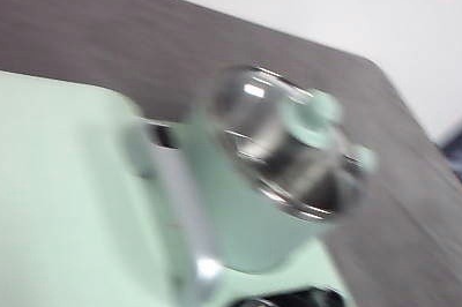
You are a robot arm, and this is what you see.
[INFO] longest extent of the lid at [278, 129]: 154 mm
